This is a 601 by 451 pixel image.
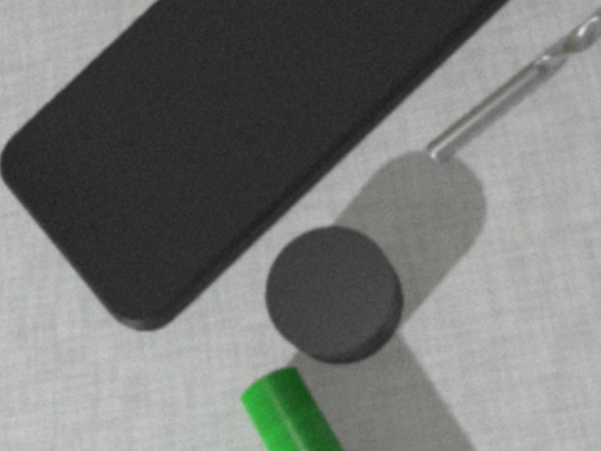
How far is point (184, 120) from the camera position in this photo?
0.752 feet

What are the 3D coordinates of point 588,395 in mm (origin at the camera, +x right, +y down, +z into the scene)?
(60, 35, 193)

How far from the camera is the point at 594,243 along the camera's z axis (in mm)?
202

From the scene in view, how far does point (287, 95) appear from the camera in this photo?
0.224 metres

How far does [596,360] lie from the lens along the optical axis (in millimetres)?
194

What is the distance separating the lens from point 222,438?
21.0 centimetres

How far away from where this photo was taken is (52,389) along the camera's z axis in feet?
0.739

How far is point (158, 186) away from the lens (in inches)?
8.88

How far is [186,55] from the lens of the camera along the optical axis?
9.26 inches

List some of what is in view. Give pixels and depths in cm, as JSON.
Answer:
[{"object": "phone", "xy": [270, 63], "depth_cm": 22.8}, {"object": "cap", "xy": [334, 294], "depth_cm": 20.0}]
